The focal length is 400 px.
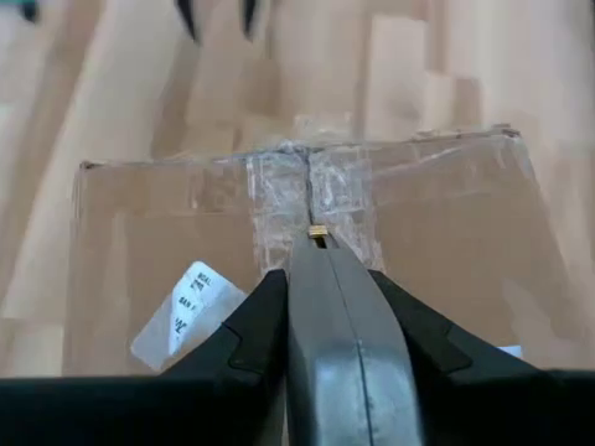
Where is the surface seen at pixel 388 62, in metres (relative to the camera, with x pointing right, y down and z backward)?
(0.069, -0.122, -0.306)

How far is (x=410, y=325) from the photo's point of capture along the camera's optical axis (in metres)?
0.07

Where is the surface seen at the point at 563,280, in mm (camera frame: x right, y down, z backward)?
(171, 37, -260)

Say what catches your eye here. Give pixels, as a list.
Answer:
- white label (187, 314)

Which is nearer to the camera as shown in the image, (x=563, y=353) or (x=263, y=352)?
(x=263, y=352)

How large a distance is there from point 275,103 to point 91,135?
132 mm

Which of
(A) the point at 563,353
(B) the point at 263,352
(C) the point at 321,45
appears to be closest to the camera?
(B) the point at 263,352

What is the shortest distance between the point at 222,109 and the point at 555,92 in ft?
0.82

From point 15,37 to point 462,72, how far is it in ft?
1.12

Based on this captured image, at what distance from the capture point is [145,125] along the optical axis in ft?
0.93

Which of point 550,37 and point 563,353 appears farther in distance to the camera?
point 550,37

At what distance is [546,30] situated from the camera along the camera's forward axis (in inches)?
12.65

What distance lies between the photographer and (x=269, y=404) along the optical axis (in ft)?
0.20

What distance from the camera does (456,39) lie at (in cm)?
31.5

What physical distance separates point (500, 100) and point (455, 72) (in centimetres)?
3.9

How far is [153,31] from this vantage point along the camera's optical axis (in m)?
0.31

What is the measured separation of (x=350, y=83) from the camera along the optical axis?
299 mm

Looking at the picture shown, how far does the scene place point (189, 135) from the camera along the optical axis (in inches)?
11.08
